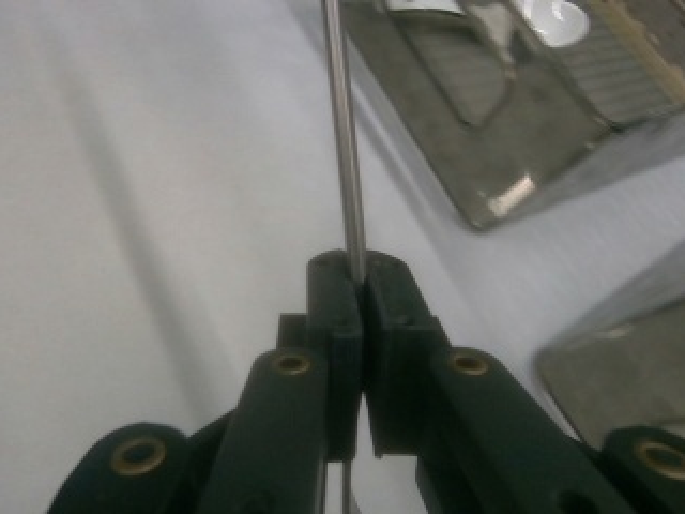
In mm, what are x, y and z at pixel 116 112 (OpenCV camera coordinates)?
(-90, -58, 179)

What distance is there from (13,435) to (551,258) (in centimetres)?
22.6

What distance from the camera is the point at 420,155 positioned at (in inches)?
9.01

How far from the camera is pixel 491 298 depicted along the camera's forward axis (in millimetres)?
207

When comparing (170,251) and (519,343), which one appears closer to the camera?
(170,251)

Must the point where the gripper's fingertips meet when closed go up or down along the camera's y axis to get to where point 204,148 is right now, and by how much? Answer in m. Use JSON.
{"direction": "up", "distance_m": 0.051}

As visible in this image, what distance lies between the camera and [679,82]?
1.138 feet

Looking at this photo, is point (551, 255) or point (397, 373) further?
point (551, 255)

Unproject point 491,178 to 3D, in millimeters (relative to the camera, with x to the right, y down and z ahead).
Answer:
(61, -32, 197)

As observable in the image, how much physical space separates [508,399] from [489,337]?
0.462 feet

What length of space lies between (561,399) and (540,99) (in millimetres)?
114

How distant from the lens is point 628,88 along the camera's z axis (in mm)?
326

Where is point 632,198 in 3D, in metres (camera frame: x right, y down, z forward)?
(0.165, -0.034, 0.275)

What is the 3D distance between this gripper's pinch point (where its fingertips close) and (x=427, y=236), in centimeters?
10.4

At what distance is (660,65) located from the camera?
352 millimetres

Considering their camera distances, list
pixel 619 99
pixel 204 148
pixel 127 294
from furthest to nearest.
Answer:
pixel 619 99 → pixel 204 148 → pixel 127 294

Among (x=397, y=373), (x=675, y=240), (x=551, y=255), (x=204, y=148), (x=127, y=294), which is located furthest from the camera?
(x=675, y=240)

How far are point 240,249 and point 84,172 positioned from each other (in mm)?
63

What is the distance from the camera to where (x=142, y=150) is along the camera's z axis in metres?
0.176

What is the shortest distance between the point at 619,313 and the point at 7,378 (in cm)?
20.9

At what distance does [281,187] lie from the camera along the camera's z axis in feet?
0.631

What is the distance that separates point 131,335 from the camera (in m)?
0.147

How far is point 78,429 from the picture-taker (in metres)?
0.131

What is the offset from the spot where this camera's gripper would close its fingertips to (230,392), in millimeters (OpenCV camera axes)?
(-38, 38, 38)

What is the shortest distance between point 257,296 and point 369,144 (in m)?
0.096

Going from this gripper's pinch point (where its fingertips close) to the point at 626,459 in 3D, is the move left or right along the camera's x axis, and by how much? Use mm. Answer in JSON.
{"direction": "right", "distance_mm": 31}

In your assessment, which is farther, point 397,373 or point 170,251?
point 170,251
